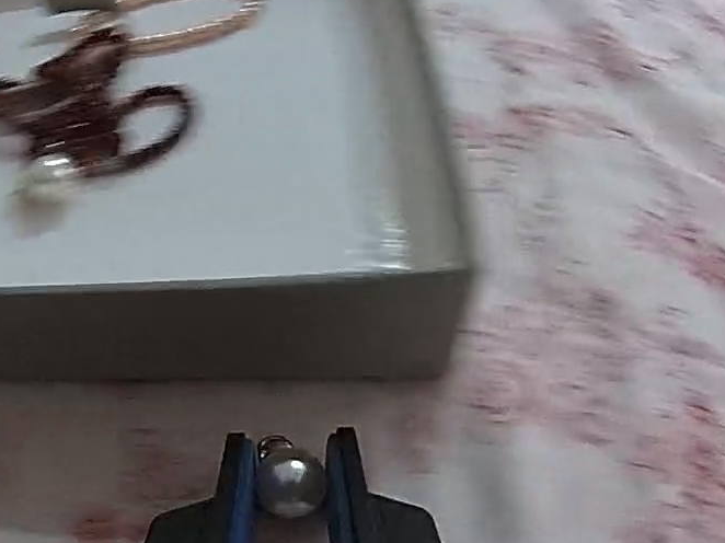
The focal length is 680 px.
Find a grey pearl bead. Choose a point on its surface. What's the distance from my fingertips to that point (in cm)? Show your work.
Where the fingertips would meet: pixel (296, 470), depth ≈ 12.9 cm
Grey pearl bead: pixel (289, 480), depth ≈ 11.7 cm
Forward = object depth - fingertip depth = 11.7 - 12.9 = -1.2 cm
Right of the fingertips ≈ -0.1 cm
Down from the fingertips ≈ -0.2 cm
Total distance = sqrt(forward^2 + right^2 + down^2) = sqrt((-1.2)^2 + (-0.1)^2 + (-0.2)^2) = 1.2 cm
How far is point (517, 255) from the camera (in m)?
0.162
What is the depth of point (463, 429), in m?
0.133
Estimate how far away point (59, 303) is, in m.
0.118
